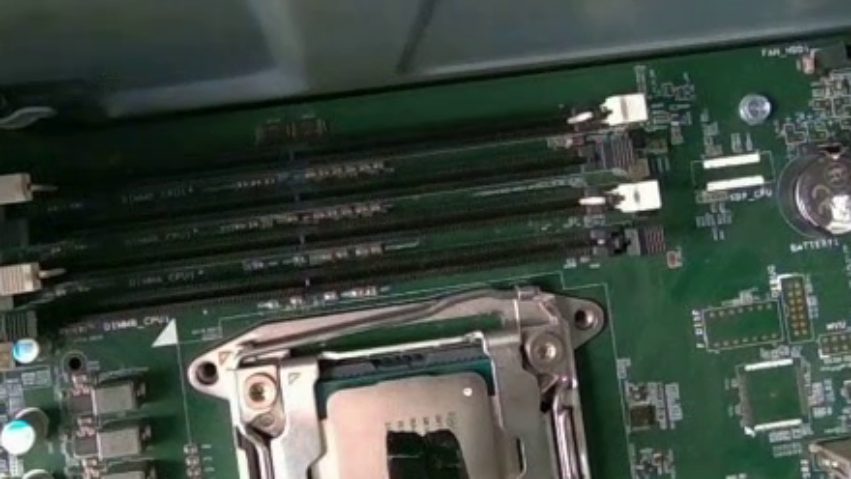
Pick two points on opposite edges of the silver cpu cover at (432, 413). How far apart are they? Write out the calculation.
Actual span: about 8.3 cm
Edges: (233, 424), (579, 405)
Span in the image = sqrt((579 - 233)^2 + (424 - 405)^2) = 347 px
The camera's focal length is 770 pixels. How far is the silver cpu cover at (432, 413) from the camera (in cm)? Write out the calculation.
Distance = focal length * actual span / span in the image = 770 * 8.3 / 347 = 18.4 cm
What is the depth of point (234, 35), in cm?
13.4
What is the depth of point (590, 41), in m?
0.17
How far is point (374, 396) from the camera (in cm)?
18.1
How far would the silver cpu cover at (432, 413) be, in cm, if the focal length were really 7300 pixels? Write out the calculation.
Distance = focal length * actual span / span in the image = 7300 * 8.3 / 347 = 174.6 cm
